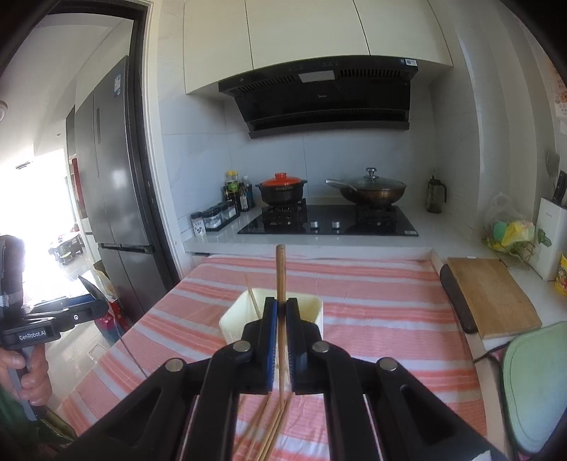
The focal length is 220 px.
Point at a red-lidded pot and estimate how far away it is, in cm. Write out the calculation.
Pixel: (282, 189)
Endpoints: (260, 191), (303, 187)
Size in pixels = √((303 - 260)² + (191 - 187)²) = 43 px
Physical size ≈ 19.9 cm
Depth = focal length · physical size / size in pixels = 220 · 19.9 / 43 = 101.8 cm
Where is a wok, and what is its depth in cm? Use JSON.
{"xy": [367, 189], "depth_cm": 77.7}
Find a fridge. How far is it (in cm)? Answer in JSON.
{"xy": [109, 183], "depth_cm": 90.9}
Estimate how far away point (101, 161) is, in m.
0.87
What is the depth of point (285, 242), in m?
0.81
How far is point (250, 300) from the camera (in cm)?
42.3
